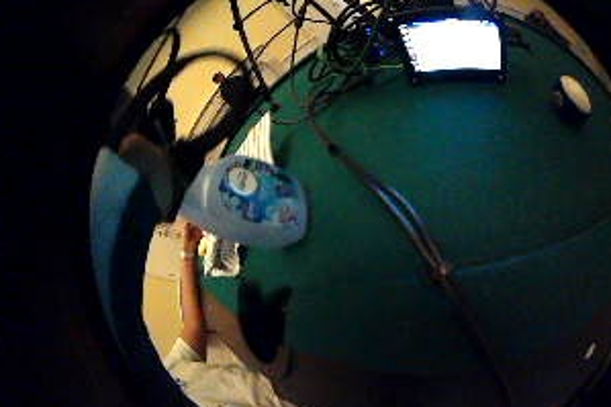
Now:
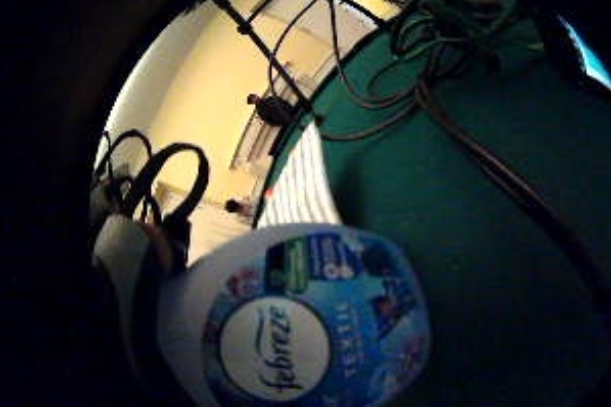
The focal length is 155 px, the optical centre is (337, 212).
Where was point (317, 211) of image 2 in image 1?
[263, 156]
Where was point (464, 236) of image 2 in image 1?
[321, 160]
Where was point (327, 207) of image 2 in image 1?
[269, 156]
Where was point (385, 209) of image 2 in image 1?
[297, 158]
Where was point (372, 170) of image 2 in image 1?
[296, 141]
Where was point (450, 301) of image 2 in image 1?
[313, 185]
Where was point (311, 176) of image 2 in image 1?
[262, 141]
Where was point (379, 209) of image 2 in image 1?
[294, 159]
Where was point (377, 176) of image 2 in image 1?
[297, 144]
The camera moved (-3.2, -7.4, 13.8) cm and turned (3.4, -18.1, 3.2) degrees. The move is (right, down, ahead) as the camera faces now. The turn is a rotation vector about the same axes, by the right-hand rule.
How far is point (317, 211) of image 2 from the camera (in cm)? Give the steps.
Match in image 1: (263, 156)
Lens distortion: too large to triangulate
Estimated depth ~ 13.8 cm
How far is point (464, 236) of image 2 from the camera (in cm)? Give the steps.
Match in image 1: (321, 160)
Lens distortion: too large to triangulate
Estimated depth ~ 7.2 cm
